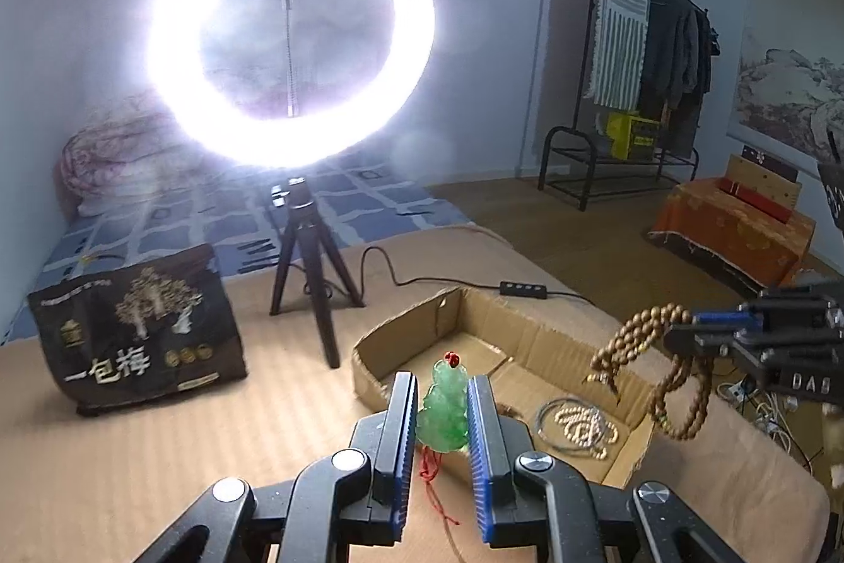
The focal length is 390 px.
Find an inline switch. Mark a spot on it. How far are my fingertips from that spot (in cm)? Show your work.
Where the fingertips would meet: pixel (438, 388), depth ≈ 13.1 cm
Inline switch: pixel (523, 288), depth ≈ 55.0 cm
Ahead = object depth - fingertip depth = 55.0 - 13.1 = 41.9 cm
Right of the fingertips ≈ 12.1 cm
Down from the fingertips ≈ -3.3 cm
Distance = sqrt(ahead^2 + right^2 + down^2) = sqrt(41.9^2 + 12.1^2 + (-3.3)^2) = 43.7 cm
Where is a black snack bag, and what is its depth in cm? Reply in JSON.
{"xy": [139, 328], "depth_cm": 30.2}
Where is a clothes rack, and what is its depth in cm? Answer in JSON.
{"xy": [646, 60], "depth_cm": 173.4}
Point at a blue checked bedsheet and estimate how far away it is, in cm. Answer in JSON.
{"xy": [337, 199], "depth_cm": 87.4}
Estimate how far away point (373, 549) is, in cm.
24.3
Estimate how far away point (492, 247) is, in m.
0.69
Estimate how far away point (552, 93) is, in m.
2.05
